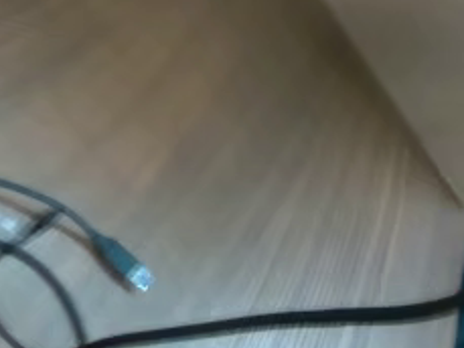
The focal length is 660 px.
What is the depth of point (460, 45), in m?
0.757
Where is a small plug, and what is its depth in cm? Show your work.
Pixel: (126, 268)
Edges: (93, 238), (148, 286)
Size in the image = √((148 - 93)² + (286 - 238)²) = 73 px
Physical size ≈ 4.8 cm
Distance from the camera = focal length × physical size / size in the image = 660 × 4.8 / 73 = 43.4 cm
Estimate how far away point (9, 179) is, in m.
0.383
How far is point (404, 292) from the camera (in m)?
0.684
